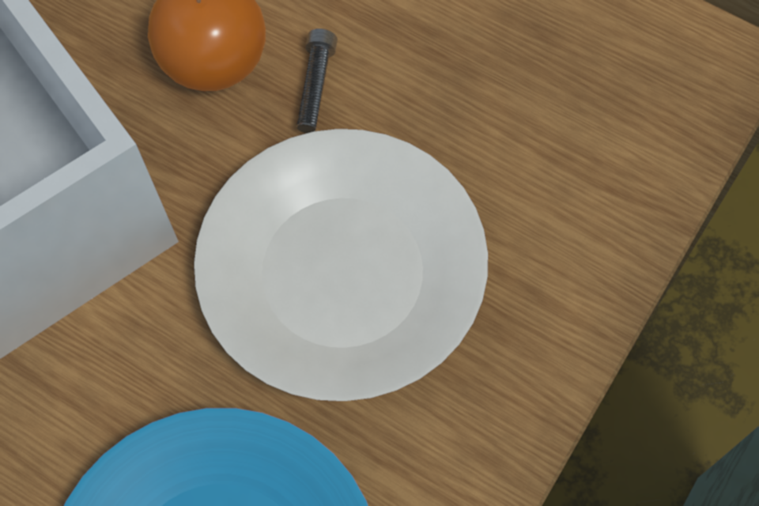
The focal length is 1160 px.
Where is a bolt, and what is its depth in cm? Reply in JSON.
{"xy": [315, 77], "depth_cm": 69.8}
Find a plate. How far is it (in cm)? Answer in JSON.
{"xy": [341, 265], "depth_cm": 66.3}
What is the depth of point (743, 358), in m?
1.59
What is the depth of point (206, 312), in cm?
63.3
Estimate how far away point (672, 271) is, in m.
0.66
